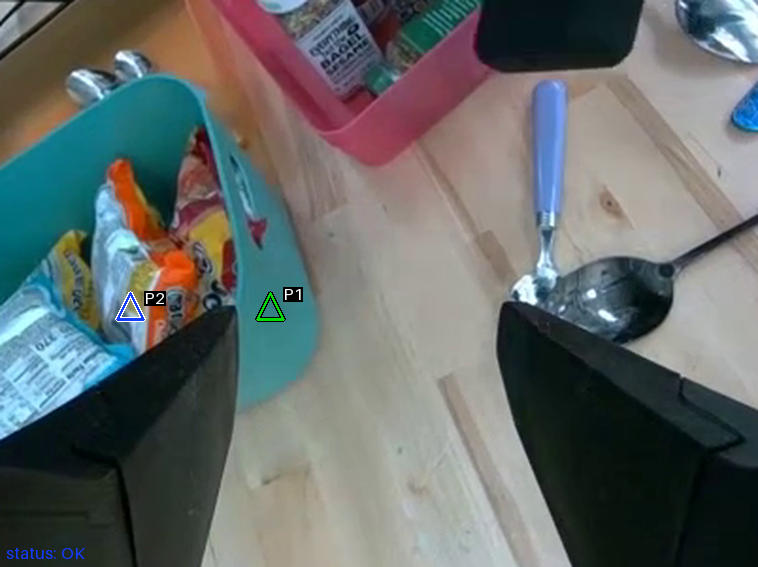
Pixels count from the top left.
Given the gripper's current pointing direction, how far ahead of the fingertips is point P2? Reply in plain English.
For the fingertips to be even with point P2, the arm must advance 21.3 cm.

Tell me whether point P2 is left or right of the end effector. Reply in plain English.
With respect to the fingers, point P2 is located on the left.

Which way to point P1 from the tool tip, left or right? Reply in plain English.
To center on point P1, the arm must translate left.

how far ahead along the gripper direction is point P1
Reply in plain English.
The axial distance from the jaws to point P1 is 19.6 cm.

